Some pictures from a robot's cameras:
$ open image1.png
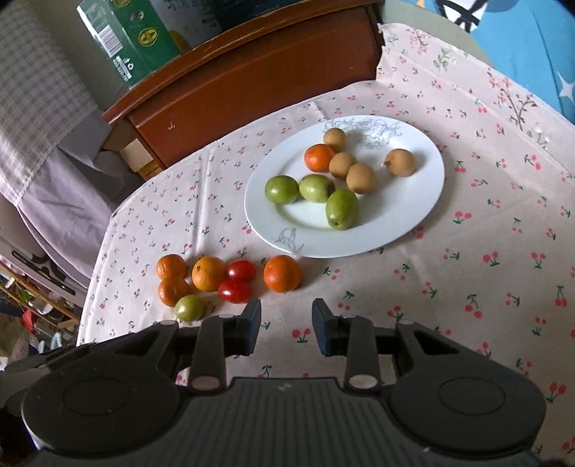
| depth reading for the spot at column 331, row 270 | 20 cm. |
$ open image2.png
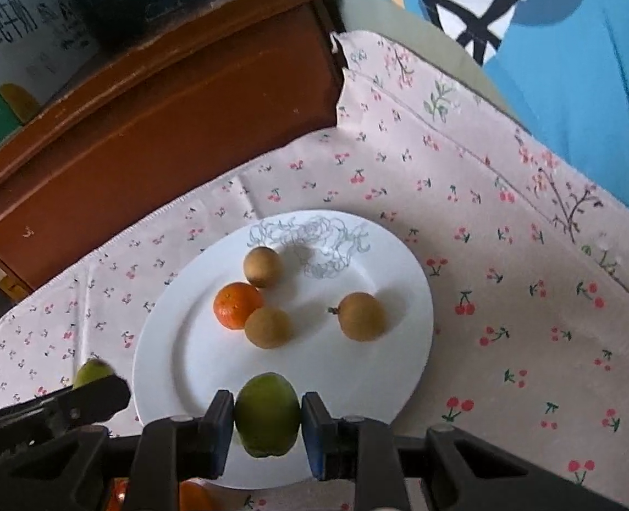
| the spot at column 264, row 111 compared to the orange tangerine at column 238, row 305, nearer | The orange tangerine at column 238, row 305. |
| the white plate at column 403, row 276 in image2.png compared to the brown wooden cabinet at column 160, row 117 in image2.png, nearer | The white plate. |
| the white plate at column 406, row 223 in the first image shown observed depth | 19 cm. |
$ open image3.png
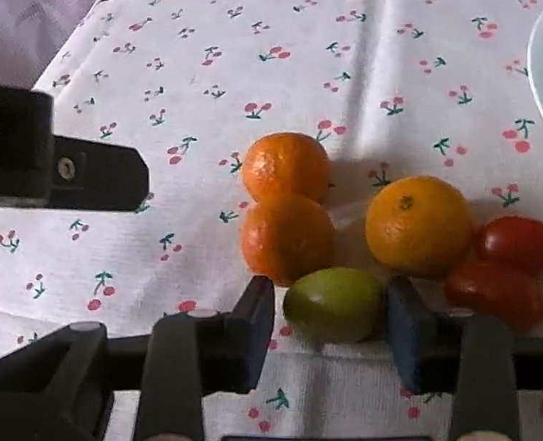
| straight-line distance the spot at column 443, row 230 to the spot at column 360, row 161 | 6 cm. |
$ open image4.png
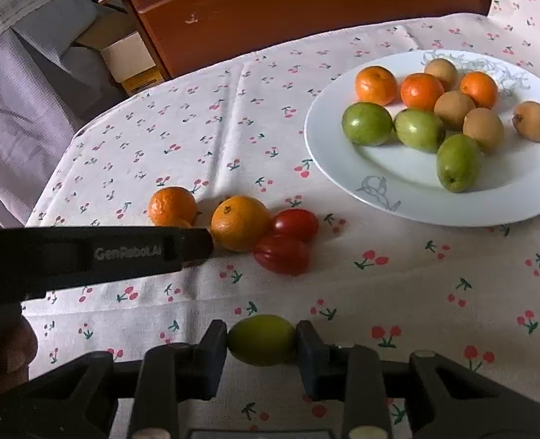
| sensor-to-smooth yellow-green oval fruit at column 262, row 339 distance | 13 cm. |
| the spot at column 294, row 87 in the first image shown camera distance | 37 cm. |
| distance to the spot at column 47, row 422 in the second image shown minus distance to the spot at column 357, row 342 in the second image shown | -13 cm. |
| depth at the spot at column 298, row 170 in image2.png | 38 cm. |
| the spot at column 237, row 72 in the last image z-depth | 39 cm. |
